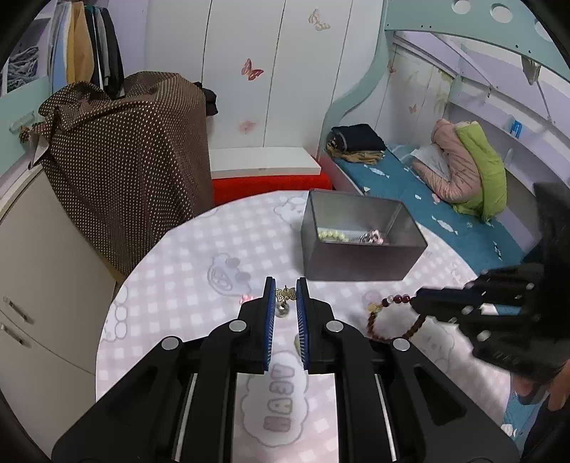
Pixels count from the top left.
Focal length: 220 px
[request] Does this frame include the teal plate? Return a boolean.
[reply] False
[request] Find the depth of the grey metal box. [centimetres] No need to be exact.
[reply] 23 centimeters
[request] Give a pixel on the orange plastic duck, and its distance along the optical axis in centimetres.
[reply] Not in frame
